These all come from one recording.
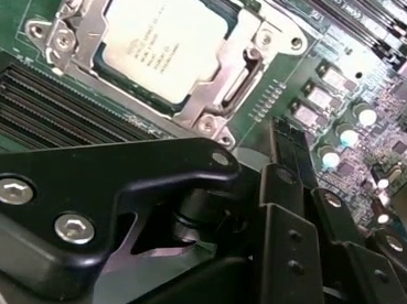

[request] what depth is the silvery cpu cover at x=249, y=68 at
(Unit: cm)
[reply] 18.8 cm, roughly.
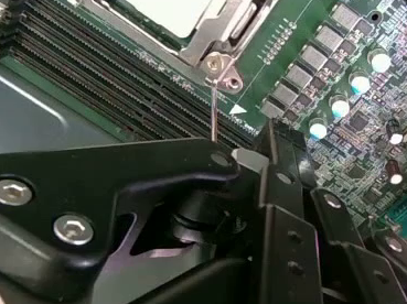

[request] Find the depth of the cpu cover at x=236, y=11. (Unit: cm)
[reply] About 18.4 cm from the camera.
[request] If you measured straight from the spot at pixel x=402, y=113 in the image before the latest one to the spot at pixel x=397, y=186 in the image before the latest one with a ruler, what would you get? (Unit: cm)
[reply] Somewhere around 4.0 cm.
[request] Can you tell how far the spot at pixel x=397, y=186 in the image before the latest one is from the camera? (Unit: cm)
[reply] Approximately 21.4 cm.
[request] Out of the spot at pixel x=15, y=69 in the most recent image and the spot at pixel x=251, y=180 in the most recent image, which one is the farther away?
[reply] The spot at pixel x=15, y=69 in the most recent image is further away.
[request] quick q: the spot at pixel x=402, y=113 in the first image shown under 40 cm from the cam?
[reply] Yes.
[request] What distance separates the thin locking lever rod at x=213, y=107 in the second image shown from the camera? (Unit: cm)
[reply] Somewhere near 21.1 cm.
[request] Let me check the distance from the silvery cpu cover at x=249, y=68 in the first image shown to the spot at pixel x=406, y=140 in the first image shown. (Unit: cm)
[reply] About 8.4 cm.
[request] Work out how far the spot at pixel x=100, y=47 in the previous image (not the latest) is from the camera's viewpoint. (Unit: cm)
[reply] It's 18.7 cm away.
